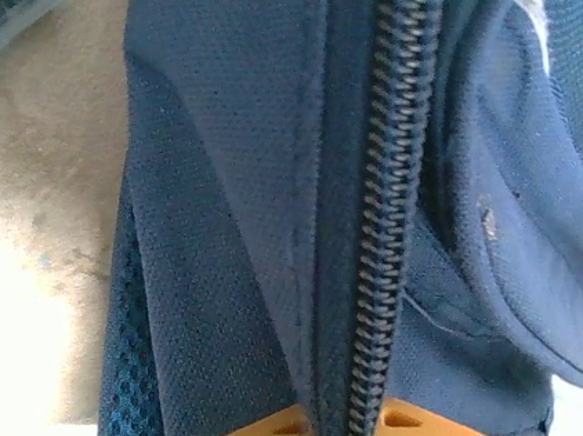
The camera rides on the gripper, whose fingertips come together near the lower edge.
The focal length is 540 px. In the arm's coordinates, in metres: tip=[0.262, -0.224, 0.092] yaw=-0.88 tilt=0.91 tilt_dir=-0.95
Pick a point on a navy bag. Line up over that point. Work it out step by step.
Navy bag: at (397, 148)
Going straight down, the gripper lands at: (278, 380)
Gap right in the picture ≈ -0.004 m
Gap up in the picture ≈ 0.055 m
Picture right, in the arm's axes = (cos(yaw), sin(yaw)) = (cos(-0.88), sin(-0.88)) = (0.637, -0.771)
Picture up, in the arm's axes = (-sin(yaw), cos(yaw)) = (0.771, 0.637)
Move = gap right × picture right + gap up × picture up = -0.004 × (0.637, -0.771) + 0.055 × (0.771, 0.637) = (0.040, 0.038) m
New position = tip + move = (0.262, -0.224) + (0.040, 0.038) = (0.302, -0.186) m
Distance to move = √(0.040² + 0.038²) = 0.055 m
Lined up to begin with (within 0.02 m)? 0.055 ≥ 0.02, so no
